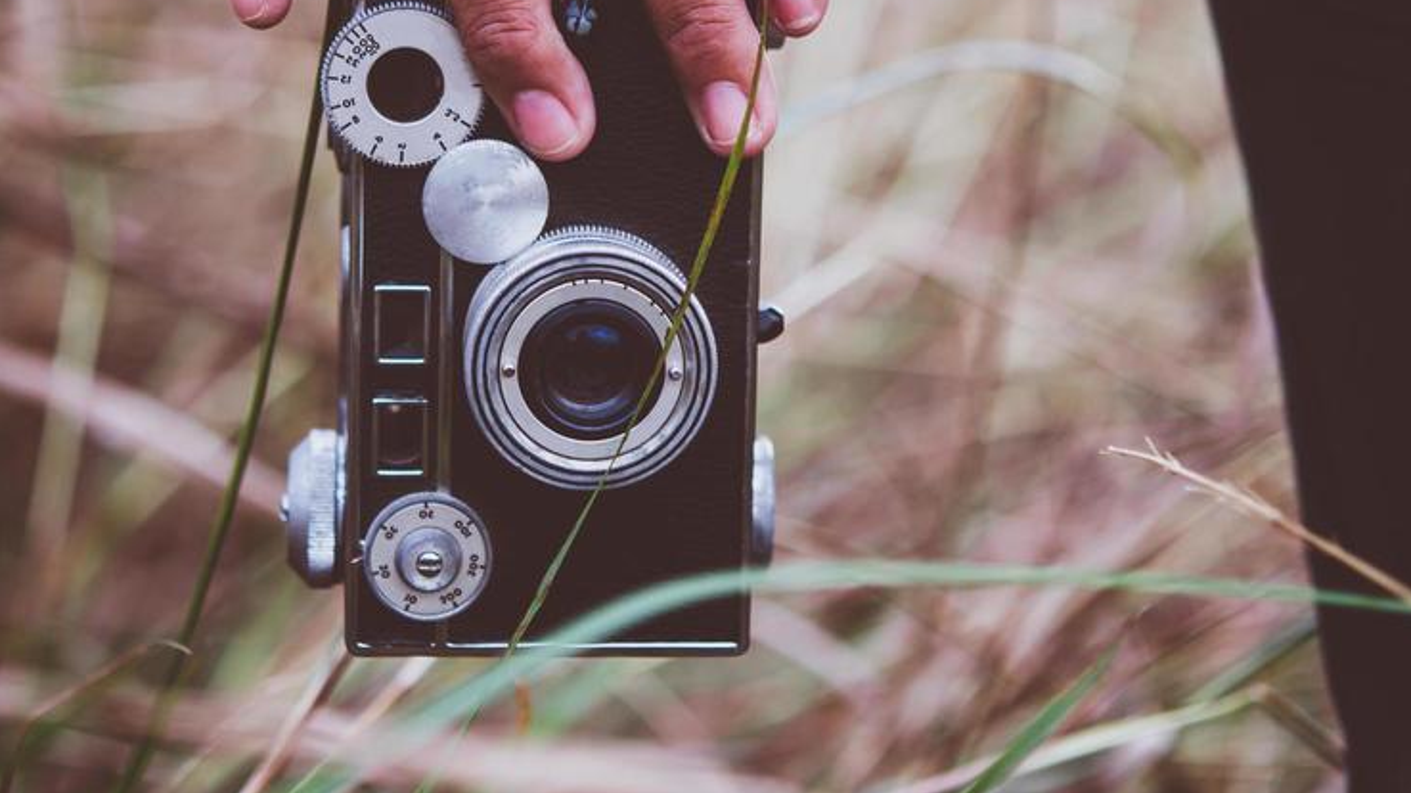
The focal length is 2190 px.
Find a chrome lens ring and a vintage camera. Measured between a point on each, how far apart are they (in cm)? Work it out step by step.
Chrome lens ring: at (563, 292), depth: about 35.3 cm
Vintage camera: at (525, 317), depth: about 35.5 cm
Offset across the image: about 0.7 cm
Depth offset = 35.5 - 35.3 = 0.2 cm
Total distance = sqrt(offset across the image^2 + depth offset^2) = sqrt(0.7^2 + 0.2^2) = 0.7 cm
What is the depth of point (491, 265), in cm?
35.7
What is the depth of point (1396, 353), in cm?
35.5
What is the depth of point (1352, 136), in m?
0.348
